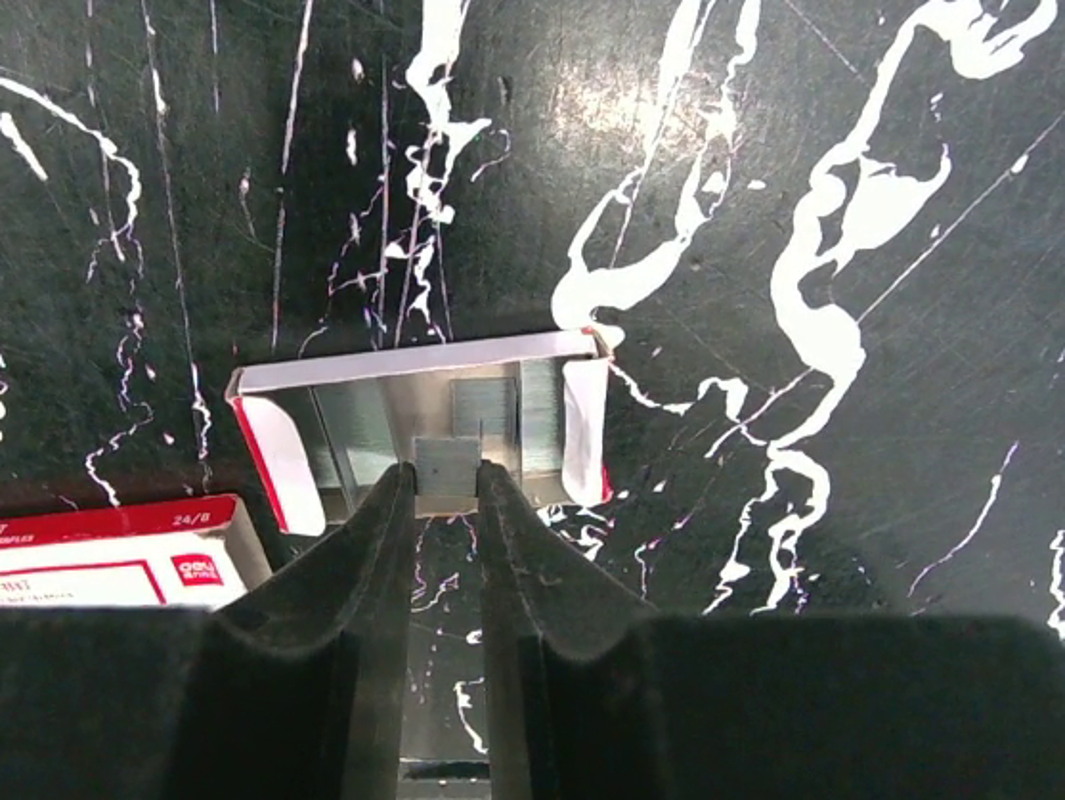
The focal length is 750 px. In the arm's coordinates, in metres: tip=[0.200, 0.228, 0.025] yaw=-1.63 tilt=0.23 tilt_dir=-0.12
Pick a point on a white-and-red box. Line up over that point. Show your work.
White-and-red box: pixel (188, 552)
Spot straight below the gripper: (446, 470)
Error right in the image: about -0.055 m
Error up in the image: about -0.020 m
Image right, in the arm's axes = (cos(yaw), sin(yaw)) = (cos(-1.63), sin(-1.63)) = (-0.059, -0.998)
Image up, in the arm's axes = (-sin(yaw), cos(yaw)) = (0.998, -0.059)
Move = error right * image right + error up * image up = -0.055 * (-0.059, -0.998) + (-0.020) * (0.998, -0.059) = (-0.017, 0.056) m
Target = tip + move = (0.200, 0.228) + (-0.017, 0.056) = (0.183, 0.284) m
Length of the move = sqrt((-0.017)^2 + 0.056^2) = 0.059 m
Lined up before the move (within 0.02 m)? 0.059 >= 0.02, so no
